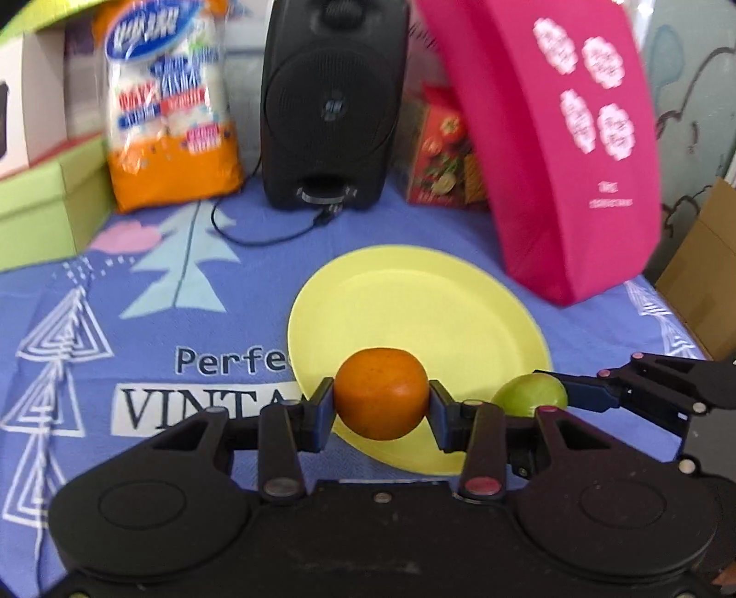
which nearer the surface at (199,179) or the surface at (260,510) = The surface at (260,510).
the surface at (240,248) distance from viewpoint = 27.3 cm.
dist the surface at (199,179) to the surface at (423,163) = 23.0 cm.
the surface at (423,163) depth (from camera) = 33.7 cm.
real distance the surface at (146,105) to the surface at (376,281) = 28.1 cm.
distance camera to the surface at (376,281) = 27.1 cm.
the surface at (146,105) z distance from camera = 22.8 cm.
